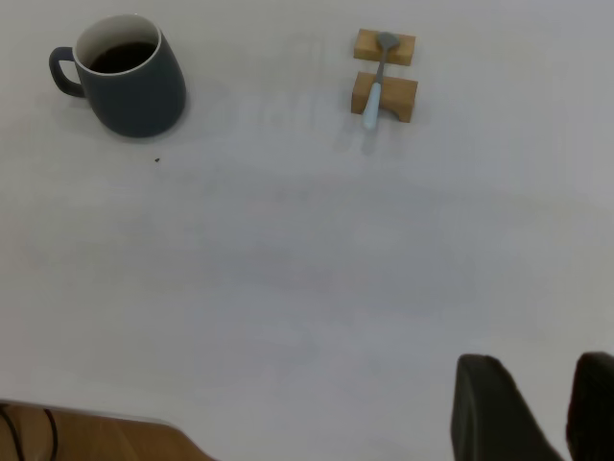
1. How wide is the cup, so I know how far to open the claw? No need to be exact.
9 centimetres.
2. distance from camera to the cup? No need to be exact.
51 centimetres.
